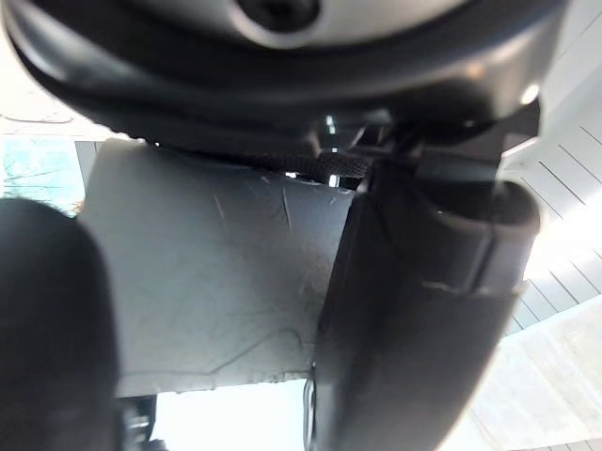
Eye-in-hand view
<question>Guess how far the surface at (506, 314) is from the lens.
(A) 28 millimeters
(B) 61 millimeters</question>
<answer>(B)</answer>
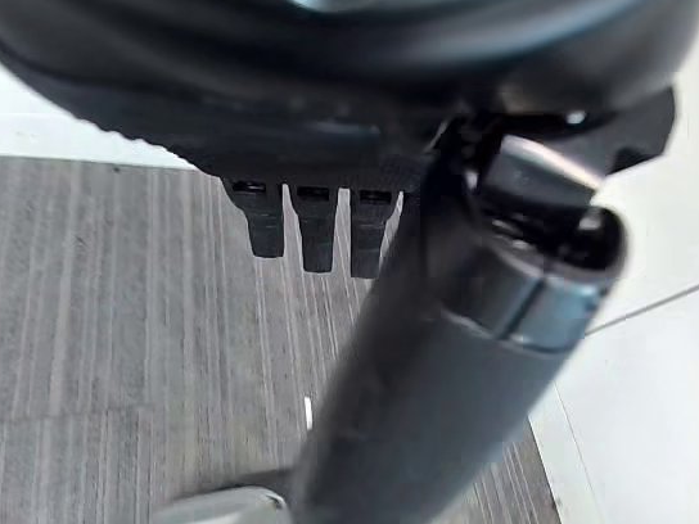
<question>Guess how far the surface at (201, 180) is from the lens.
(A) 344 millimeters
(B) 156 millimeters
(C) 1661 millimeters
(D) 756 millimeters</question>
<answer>(D)</answer>
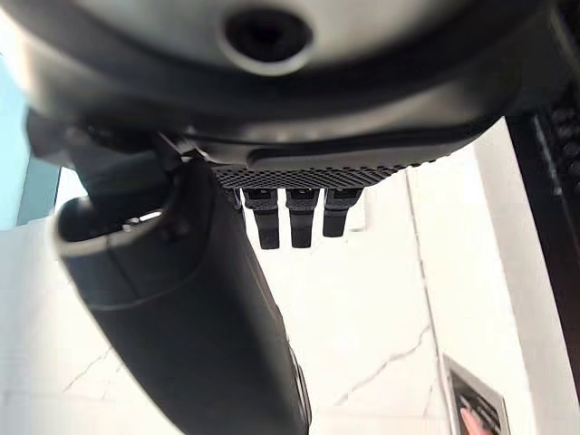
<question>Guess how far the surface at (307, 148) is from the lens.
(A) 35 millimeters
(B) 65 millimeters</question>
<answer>(B)</answer>
